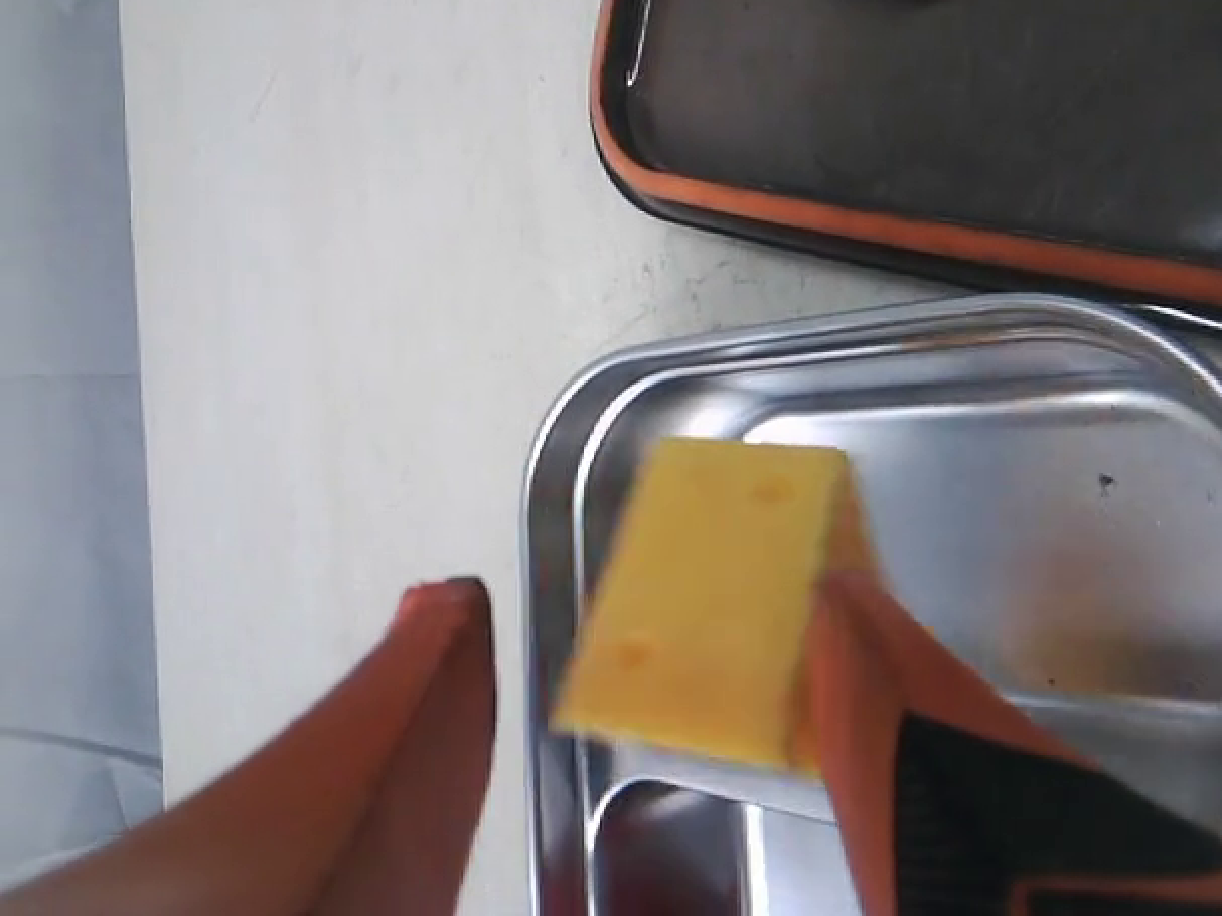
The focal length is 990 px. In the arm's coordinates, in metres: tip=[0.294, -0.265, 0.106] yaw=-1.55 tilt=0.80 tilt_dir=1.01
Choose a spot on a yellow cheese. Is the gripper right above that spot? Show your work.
Yellow cheese: pixel (713, 592)
Going straight down, the gripper lands at: (688, 643)
Error right in the image ≈ -0.001 m
Error up in the image ≈ 0.006 m
Image right, in the arm's axes = (cos(yaw), sin(yaw)) = (cos(-1.55), sin(-1.55)) = (0.021, -1.000)
Image up, in the arm's axes = (-sin(yaw), cos(yaw)) = (1.000, 0.021)
Move = error right × image right + error up × image up = -0.001 × (0.021, -1.000) + 0.006 × (1.000, 0.021) = (0.006, 0.001) m
New position = tip + move = (0.294, -0.265) + (0.006, 0.001) = (0.300, -0.264) m
Length of the move = √(0.006² + 0.001²) = 0.006 m
Lined up (within 0.02 m)? 0.006 < 0.02, so yes
